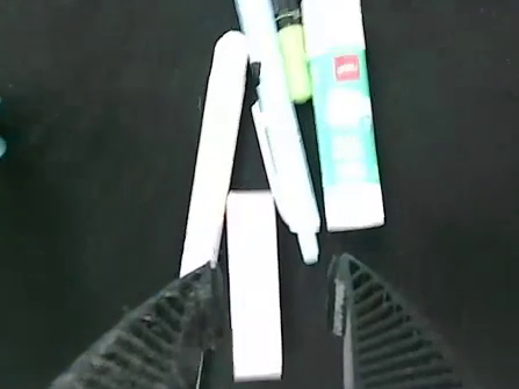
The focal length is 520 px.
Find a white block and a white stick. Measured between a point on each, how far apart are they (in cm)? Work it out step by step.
White block: pixel (254, 309), depth ~ 17.9 cm
White stick: pixel (215, 152), depth ~ 19.1 cm
Difference in the image plane ~ 5.7 cm
Depth difference = 19.1 - 17.9 = 1.2 cm
Total distance = sqrt(difference in the image plane**2 + depth difference**2) = sqrt(5.7**2 + 1.2**2) = 5.8 cm
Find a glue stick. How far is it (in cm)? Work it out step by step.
Pixel: (346, 101)
Opposite edges: (314, 110), (370, 103)
Size in pixels = sqrt((370 - 314)**2 + (110 - 103)**2) = 56 px
Physical size ~ 2.0 cm
Distance from the camera = focal length * physical size / size in pixels = 520 * 2.0 / 56 = 18.6 cm
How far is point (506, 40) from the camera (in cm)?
19.8
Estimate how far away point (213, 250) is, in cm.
18.9
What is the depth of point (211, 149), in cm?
19.1
